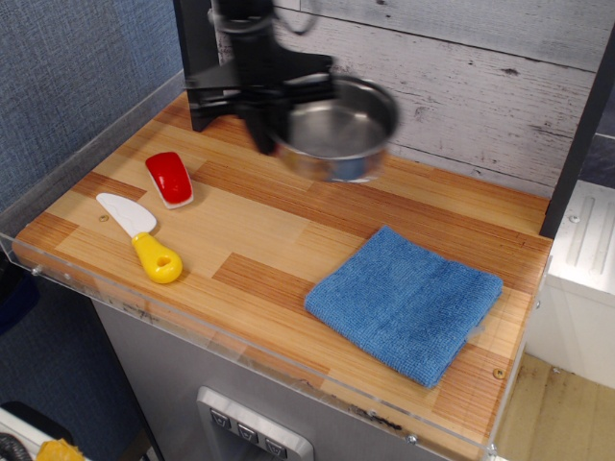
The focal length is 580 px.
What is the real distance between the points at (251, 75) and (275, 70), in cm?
1.6
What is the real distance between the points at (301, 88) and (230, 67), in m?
0.051
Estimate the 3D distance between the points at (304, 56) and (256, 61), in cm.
4.0
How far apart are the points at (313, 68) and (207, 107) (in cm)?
8.0
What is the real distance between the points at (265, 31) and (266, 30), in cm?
0.1
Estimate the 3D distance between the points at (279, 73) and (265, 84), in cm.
1.1
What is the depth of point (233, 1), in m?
0.344
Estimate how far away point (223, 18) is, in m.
0.355
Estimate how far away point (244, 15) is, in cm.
34.9
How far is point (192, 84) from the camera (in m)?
0.398
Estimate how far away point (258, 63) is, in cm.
37.7
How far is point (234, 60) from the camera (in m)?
0.374
